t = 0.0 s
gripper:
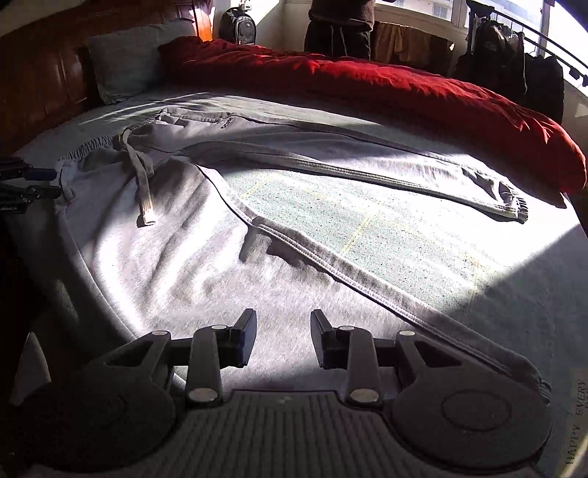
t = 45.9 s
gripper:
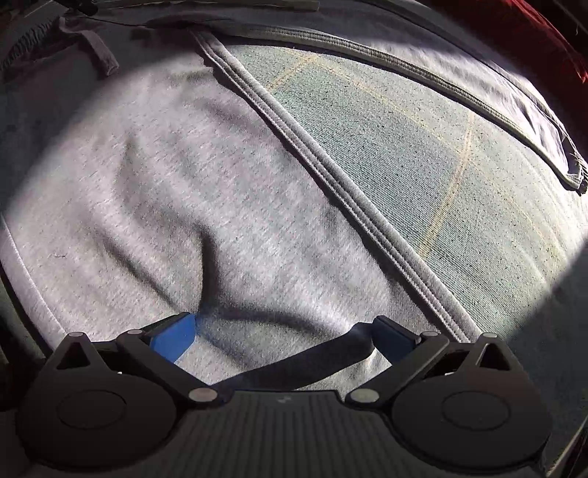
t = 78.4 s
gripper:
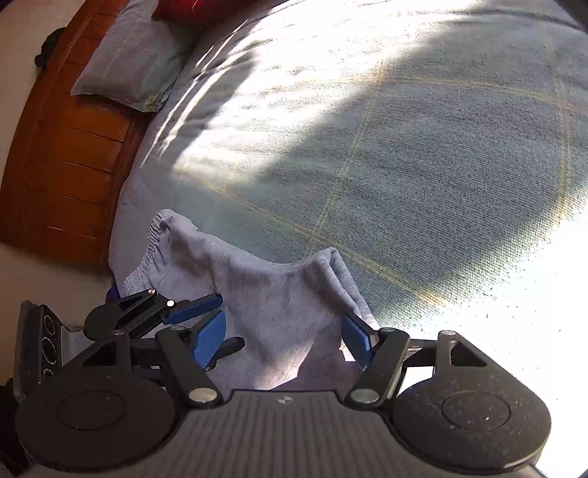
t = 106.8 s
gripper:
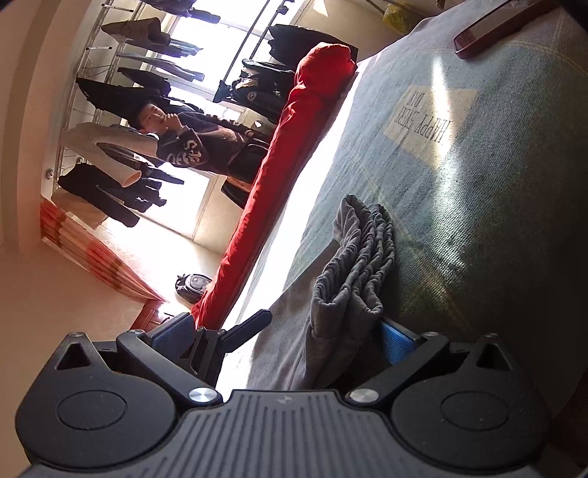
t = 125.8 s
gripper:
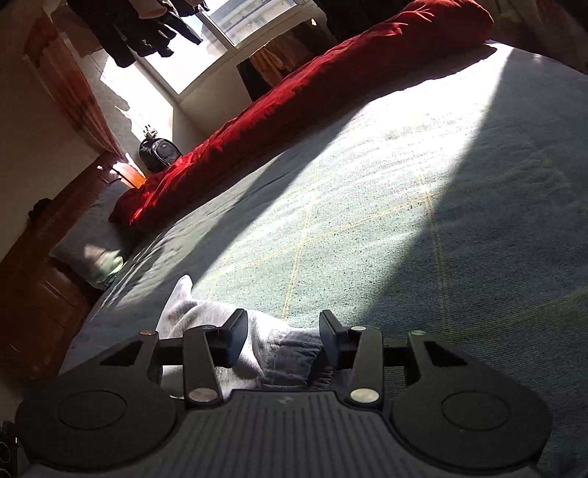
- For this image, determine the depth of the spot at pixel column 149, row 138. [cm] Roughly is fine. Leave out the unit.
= 184
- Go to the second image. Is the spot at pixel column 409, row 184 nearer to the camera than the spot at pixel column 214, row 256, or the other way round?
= spot at pixel column 214, row 256
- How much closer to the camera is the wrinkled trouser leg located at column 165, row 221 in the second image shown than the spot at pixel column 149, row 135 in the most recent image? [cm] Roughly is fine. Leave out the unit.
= 174
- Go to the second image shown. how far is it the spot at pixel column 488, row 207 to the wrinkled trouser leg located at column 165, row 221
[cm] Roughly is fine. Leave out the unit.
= 24
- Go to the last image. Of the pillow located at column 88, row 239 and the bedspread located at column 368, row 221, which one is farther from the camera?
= pillow
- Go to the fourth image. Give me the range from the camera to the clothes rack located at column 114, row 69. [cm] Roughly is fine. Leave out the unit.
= 177
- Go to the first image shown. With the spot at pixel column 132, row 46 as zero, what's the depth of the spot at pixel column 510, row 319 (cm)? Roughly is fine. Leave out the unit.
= -58
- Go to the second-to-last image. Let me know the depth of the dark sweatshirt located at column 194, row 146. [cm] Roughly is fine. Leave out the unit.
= 131
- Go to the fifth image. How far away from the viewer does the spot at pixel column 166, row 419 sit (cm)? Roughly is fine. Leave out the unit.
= 5
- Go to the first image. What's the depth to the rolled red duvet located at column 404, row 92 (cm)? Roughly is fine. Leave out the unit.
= 62
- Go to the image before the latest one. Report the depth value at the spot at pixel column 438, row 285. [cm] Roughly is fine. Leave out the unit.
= 13
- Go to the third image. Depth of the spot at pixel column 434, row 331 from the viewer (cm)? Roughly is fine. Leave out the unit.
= 14
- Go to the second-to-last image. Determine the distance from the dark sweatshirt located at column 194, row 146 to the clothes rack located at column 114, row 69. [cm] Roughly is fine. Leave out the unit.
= 170
